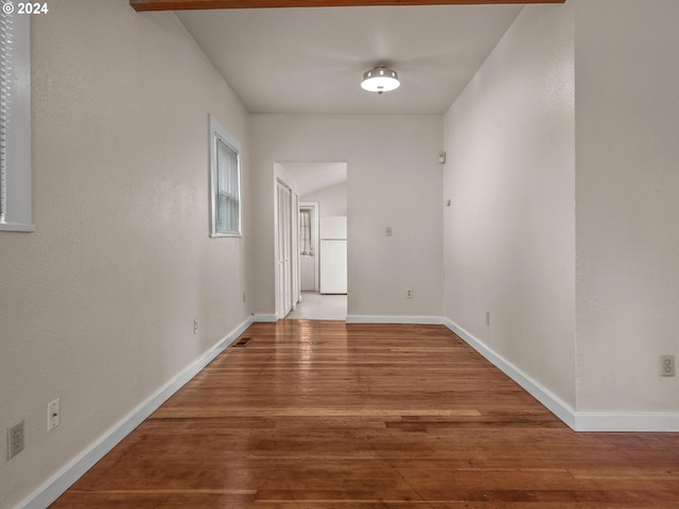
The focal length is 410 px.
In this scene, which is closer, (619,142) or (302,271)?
(619,142)

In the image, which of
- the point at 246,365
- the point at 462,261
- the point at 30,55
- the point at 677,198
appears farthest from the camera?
the point at 462,261

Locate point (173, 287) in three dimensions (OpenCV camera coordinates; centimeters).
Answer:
(-112, 23, 277)

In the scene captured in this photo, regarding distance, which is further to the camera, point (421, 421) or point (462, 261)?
point (462, 261)

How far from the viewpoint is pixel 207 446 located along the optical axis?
204 centimetres

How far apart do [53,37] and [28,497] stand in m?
1.76

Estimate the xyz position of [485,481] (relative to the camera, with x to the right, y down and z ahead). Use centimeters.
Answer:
(62, 96, 174)

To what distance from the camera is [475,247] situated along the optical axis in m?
3.90

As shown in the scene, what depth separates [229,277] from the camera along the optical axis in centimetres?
416

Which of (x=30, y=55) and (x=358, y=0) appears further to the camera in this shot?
(x=358, y=0)

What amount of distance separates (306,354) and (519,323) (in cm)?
182

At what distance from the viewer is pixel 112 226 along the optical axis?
6.75 feet

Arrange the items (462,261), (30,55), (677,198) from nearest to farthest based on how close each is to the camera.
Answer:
(30,55)
(677,198)
(462,261)

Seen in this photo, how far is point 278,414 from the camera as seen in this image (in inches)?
95.3

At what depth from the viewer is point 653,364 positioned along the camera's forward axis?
2166mm

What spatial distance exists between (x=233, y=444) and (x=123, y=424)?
60 centimetres

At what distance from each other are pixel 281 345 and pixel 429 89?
9.90 feet

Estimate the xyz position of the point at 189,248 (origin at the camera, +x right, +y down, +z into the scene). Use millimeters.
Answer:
(-1119, -43, 3066)

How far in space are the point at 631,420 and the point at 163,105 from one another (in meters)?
3.29

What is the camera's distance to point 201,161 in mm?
3348

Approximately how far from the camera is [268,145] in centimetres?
516

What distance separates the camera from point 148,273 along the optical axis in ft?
7.95

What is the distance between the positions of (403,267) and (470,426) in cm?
304
